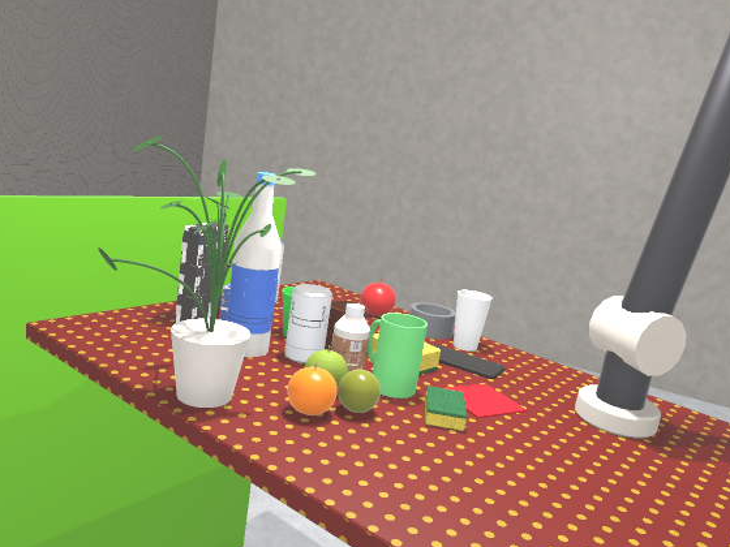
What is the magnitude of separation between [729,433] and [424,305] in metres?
0.604

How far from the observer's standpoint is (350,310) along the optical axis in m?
1.021

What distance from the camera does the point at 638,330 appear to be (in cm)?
94.7

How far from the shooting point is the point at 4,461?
1271 millimetres

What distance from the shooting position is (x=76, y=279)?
4.232 ft

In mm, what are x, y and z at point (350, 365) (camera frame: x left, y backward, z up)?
(24, -1024, -147)

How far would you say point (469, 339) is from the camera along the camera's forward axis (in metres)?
1.262

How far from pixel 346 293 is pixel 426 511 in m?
0.877

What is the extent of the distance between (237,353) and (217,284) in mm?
97

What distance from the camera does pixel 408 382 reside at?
0.995m

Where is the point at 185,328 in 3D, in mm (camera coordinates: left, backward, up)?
(244, -877, -76)

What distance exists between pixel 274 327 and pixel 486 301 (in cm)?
41.2

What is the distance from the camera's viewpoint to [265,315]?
106.4cm

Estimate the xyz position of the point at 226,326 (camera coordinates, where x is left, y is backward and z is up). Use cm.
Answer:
(19.7, -91.2, -7.5)

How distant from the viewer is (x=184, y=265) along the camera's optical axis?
3.760ft

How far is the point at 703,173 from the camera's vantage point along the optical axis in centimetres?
93.4
